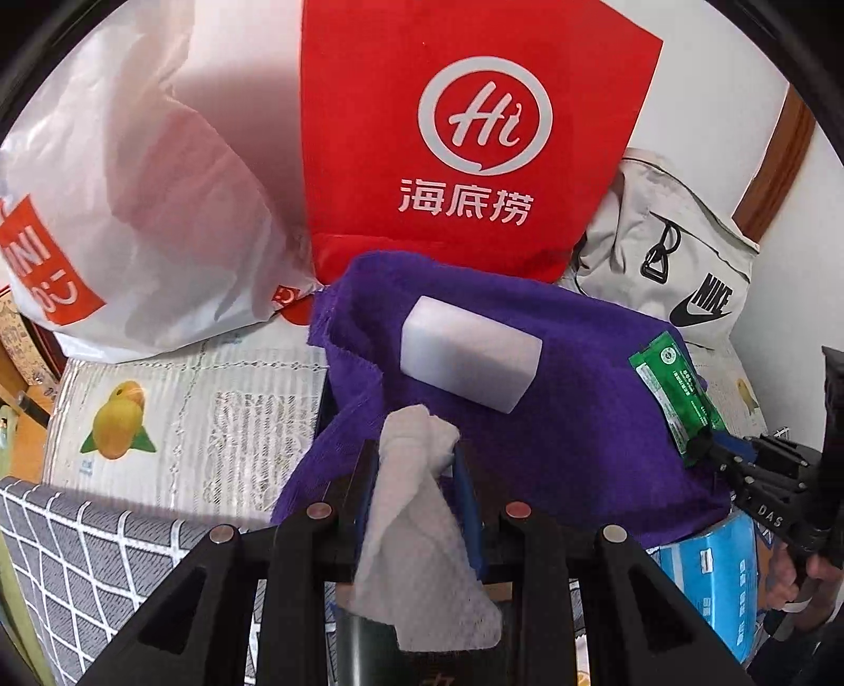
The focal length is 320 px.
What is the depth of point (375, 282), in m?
0.23
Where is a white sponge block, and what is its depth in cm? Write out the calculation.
Pixel: (458, 351)
Edges: (402, 329), (532, 379)
Apparent size = √((532 - 402)² + (379 - 329)²) = 139 px
Physical size ≈ 8.1 cm
Depth = focal length · physical size / apparent size = 320 · 8.1 / 139 = 18.6 cm
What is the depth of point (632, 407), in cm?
24.0
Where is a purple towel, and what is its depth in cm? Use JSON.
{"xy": [584, 448], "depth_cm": 21.0}
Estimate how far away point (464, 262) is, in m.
0.25
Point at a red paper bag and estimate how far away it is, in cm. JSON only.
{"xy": [467, 132], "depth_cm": 15.9}
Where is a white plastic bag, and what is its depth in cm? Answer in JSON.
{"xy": [168, 265], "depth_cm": 13.4}
